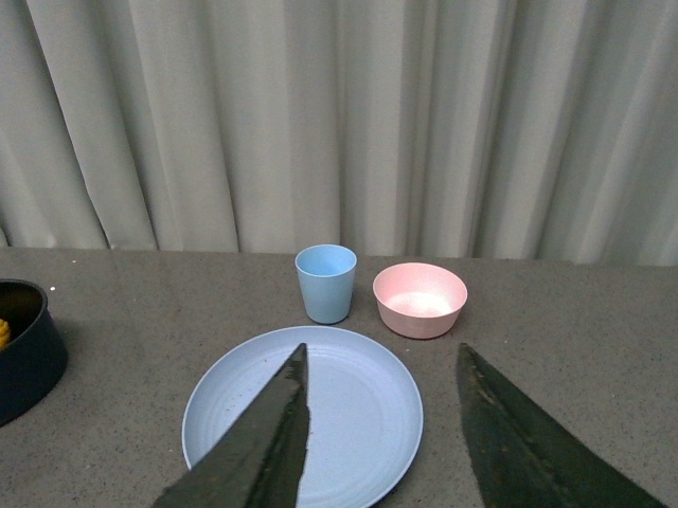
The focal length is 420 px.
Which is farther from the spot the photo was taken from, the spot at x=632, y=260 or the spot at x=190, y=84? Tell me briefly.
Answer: The spot at x=632, y=260 sits farther back.
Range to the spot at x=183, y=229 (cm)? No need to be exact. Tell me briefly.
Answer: It's roughly 68 centimeters from the lens.
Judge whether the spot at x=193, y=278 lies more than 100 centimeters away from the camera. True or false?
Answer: false
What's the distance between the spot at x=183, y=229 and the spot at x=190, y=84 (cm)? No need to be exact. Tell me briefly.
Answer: Around 23 centimeters.
